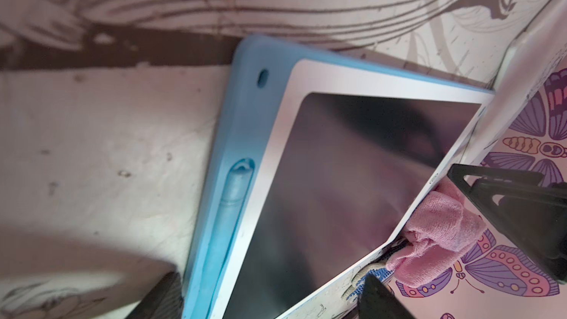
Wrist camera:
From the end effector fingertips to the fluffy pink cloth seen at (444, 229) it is 30.1 cm.
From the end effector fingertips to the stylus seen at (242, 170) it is 4.7 cm.
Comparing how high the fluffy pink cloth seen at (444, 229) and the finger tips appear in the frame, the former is higher.
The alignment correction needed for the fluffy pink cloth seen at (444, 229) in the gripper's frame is 20.9 cm right and 13.8 cm down.
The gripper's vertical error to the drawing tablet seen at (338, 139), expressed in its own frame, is 4.3 cm up.
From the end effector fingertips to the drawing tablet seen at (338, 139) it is 5.9 cm.
